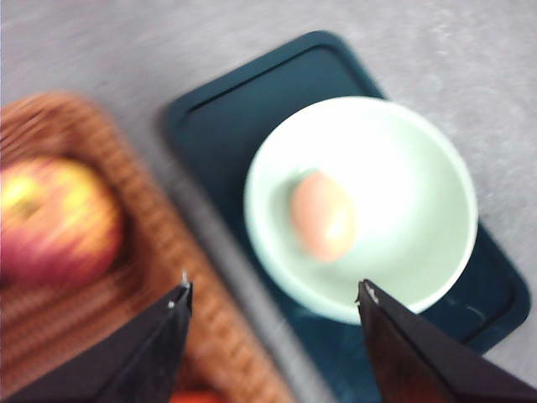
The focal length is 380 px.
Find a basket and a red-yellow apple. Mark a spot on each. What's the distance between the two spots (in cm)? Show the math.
Basket: pixel (51, 323), depth ≈ 23.7 cm
Red-yellow apple: pixel (62, 222), depth ≈ 19.1 cm
Difference across the image ≈ 7.3 cm
Depth difference = 23.7 - 19.1 = 4.6 cm
Total distance = sqrt(difference across the image^2 + depth difference^2) = sqrt(7.3^2 + 4.6^2) = 8.6 cm
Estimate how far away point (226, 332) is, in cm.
19.8
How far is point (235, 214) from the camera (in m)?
0.274
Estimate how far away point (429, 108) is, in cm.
32.1
